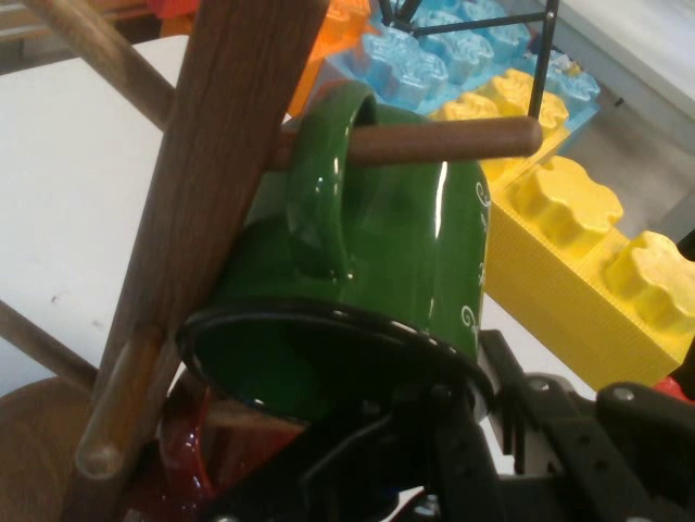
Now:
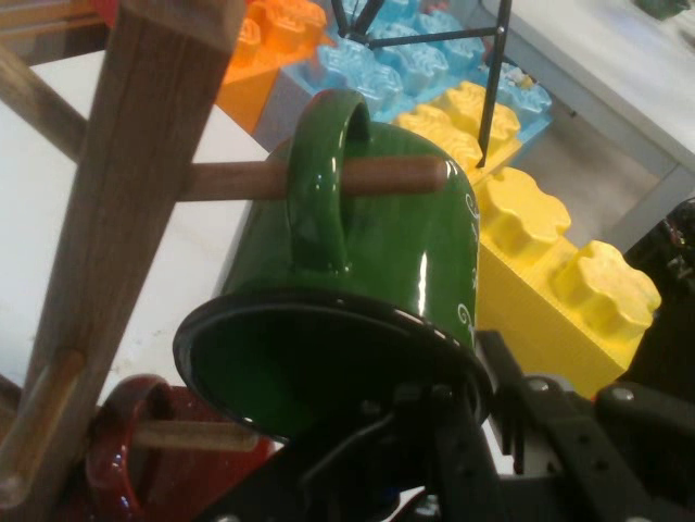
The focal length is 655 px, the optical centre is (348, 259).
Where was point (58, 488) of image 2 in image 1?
[127, 469]
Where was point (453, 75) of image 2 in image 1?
[498, 63]
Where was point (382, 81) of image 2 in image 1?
[427, 69]
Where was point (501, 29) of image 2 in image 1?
[550, 15]
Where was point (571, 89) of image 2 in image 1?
[620, 76]
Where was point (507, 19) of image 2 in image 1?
[556, 5]
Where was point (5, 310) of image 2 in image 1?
[66, 296]
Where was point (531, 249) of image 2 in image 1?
[582, 240]
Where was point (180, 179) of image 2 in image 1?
[269, 146]
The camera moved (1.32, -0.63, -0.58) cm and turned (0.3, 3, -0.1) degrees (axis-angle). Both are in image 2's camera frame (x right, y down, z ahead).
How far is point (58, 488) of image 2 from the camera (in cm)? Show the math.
Same point in image 1: (127, 469)
Lens distortion: small
Without the rotation = (127, 469) rotated by (-0.3, -3, 0.1) degrees = (87, 476)
Disparity in x = 87 - 58 = 29 px
Pixels from centre = 87 - 348 = -261 px
Depth = (focal length × move right - pixels from centre × move ahead) / disparity = (655 × 1.32 - (-261) × (-0.58)) / 29 = (864.6 - 151.38) / 29 = 713.22 / 29 = 24.6 cm
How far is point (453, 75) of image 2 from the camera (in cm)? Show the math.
Same point in image 1: (498, 63)
Lens distortion: small
Without the rotation = (498, 63) rotated by (-0.3, -3, 0.1) degrees = (462, 69)
Disparity in x = 462 - 453 = 9 px, too small to triangulate
Depth by eye ≈ 109.5 cm
